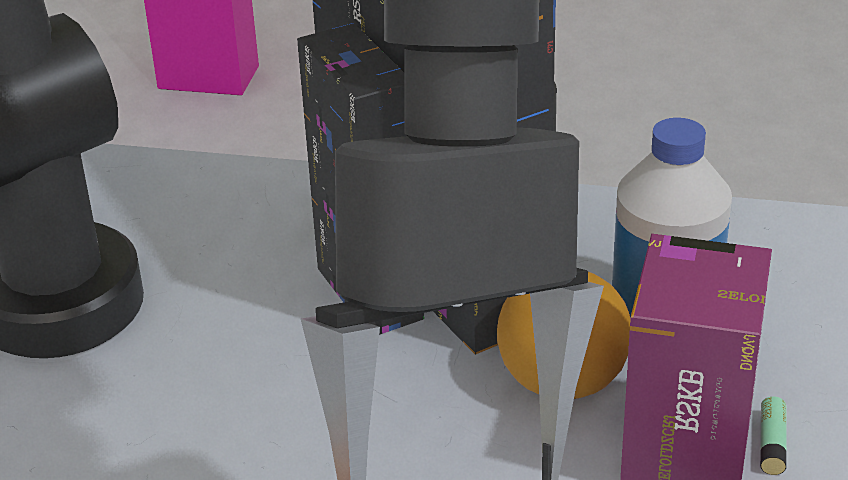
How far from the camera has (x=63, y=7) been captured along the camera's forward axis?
3.229 metres

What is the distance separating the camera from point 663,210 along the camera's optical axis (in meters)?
0.876

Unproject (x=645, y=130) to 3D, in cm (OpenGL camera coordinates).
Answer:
(40.0, 19.8, -277.2)

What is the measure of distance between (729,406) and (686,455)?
4.4cm

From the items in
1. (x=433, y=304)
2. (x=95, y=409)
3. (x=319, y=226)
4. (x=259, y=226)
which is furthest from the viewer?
(x=259, y=226)

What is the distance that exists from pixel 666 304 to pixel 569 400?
11.3 cm

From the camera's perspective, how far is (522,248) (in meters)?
0.631

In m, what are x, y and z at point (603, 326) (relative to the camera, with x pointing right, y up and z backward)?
(0.101, -0.049, -0.863)

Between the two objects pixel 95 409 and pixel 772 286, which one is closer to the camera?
pixel 95 409

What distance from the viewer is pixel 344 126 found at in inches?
34.66

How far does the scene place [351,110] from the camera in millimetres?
861

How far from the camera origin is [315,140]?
0.937 metres

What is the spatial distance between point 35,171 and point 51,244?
0.173ft

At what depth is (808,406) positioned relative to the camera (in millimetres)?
893

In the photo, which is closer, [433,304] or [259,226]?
[433,304]

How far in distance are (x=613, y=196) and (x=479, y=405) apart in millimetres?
234

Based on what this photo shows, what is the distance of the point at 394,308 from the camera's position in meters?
0.603
